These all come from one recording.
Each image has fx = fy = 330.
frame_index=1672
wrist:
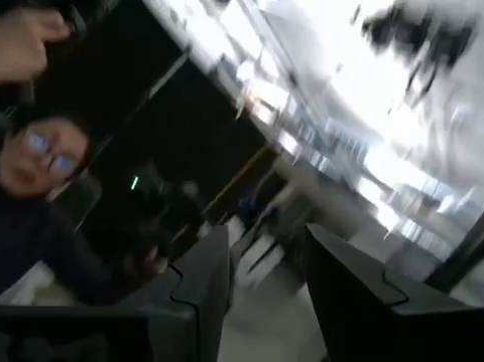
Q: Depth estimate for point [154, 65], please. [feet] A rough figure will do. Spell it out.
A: nine feet
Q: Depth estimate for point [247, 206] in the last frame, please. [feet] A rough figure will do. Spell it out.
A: eleven feet
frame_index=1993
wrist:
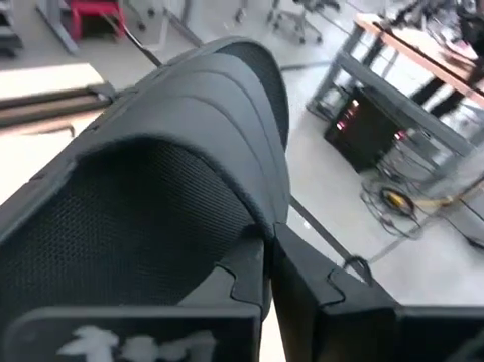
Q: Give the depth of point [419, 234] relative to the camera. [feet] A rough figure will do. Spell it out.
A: eight feet
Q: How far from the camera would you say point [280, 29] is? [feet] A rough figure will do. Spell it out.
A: thirteen feet
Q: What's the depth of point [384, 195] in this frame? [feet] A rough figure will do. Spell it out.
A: eight feet
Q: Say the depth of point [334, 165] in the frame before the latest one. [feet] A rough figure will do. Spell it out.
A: eleven feet
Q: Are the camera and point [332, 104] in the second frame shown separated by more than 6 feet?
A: yes
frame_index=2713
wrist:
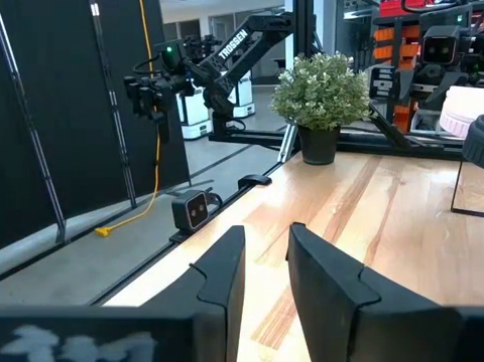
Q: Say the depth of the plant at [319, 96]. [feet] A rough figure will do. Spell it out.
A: two feet
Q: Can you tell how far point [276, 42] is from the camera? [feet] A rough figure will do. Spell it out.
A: three feet
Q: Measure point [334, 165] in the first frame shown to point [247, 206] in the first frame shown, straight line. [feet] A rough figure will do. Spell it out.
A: three feet
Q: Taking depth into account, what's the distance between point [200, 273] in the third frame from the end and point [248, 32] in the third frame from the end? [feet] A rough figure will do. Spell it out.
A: eleven feet
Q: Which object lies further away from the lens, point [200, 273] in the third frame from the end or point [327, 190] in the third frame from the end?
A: point [327, 190] in the third frame from the end
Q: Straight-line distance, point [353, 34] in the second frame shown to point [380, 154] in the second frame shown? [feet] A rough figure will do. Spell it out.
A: three feet
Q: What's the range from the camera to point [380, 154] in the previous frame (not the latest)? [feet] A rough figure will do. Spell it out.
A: eight feet
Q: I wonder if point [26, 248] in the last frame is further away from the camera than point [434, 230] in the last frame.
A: yes
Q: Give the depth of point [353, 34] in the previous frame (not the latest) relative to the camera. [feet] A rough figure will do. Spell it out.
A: eight feet
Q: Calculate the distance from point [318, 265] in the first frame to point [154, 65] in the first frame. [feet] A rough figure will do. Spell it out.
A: ten feet
